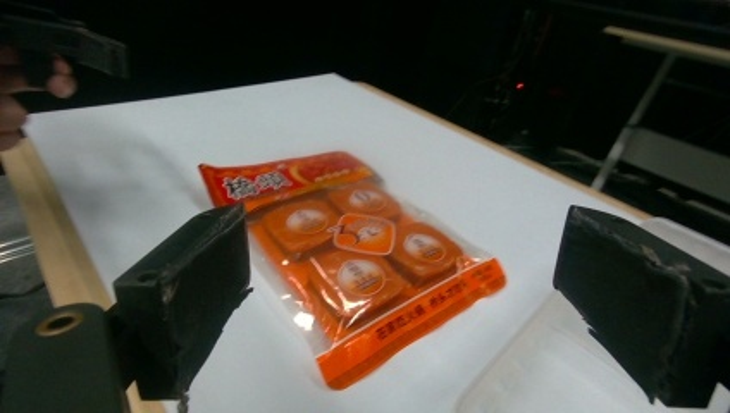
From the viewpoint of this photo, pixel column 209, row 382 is 0.231 meters away.
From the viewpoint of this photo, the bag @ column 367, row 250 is 0.309 meters away.
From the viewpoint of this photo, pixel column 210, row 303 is 0.076 meters away.
